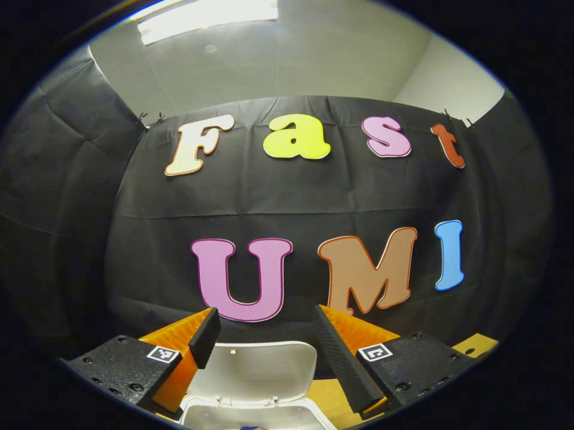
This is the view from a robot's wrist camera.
the spot at pixel (170, 91) or the spot at pixel (272, 206) in front: the spot at pixel (272, 206)
nearest pick (the spot at pixel (107, 208), the spot at pixel (401, 116)): the spot at pixel (107, 208)
the spot at pixel (139, 201) z distance from camera: 53.4 centimeters
the spot at pixel (402, 183) distance from viewpoint: 50.7 centimeters
